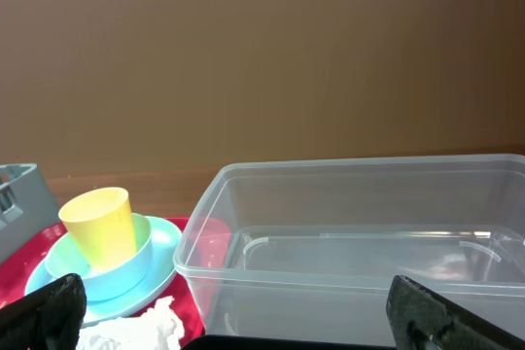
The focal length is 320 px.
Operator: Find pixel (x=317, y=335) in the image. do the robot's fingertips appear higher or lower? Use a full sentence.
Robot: The robot's fingertips are higher in the image.
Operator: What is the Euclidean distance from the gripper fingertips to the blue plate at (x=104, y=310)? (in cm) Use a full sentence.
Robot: Distance from the claw tips to the blue plate at (x=104, y=310) is estimated at 28.5 cm.
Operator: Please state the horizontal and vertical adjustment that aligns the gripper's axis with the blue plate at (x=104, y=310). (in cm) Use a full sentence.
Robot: The sideways and vertical offset from the gripper's axis to the blue plate at (x=104, y=310) is 13.6 cm left and 19.0 cm down.
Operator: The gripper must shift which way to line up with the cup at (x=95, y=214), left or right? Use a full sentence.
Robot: Relative to my fingers, the cup at (x=95, y=214) is on my left.
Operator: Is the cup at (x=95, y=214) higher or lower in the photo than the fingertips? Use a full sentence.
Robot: In the photo, the cup at (x=95, y=214) appears higher than the fingertips.
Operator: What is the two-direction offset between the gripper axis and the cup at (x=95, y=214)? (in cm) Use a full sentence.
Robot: Aligning the claw with the cup at (x=95, y=214) in the gripper's frame takes 16.0 cm left and 11.8 cm down.
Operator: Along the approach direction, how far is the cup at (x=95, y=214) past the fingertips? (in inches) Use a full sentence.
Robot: The remaining forward travel before the fingers are even with the cup at (x=95, y=214) is 9.1 in.
